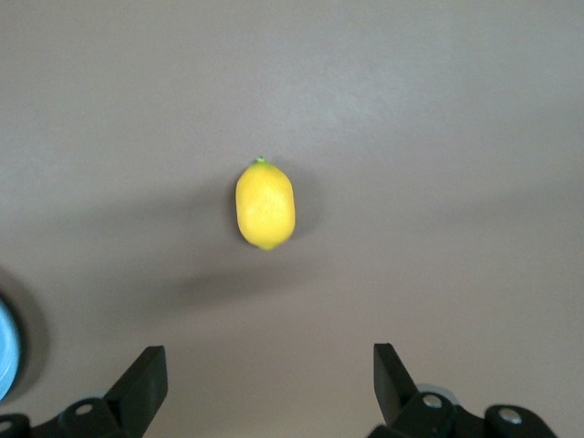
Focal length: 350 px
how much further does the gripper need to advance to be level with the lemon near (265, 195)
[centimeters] approx. 17.6 centimeters
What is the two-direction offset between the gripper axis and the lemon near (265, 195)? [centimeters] left by 1.5 centimeters, up by 6.3 centimeters
